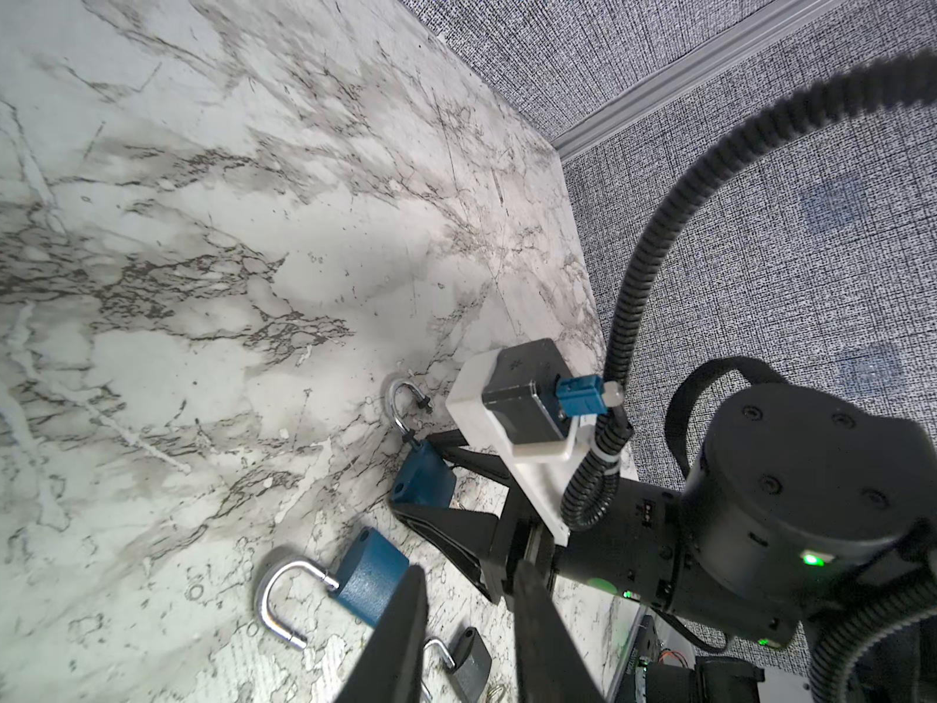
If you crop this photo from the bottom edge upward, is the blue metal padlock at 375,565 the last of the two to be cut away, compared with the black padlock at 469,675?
yes
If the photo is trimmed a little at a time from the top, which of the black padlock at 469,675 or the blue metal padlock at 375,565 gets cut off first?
the blue metal padlock
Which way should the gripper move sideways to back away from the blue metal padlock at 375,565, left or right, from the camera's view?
right
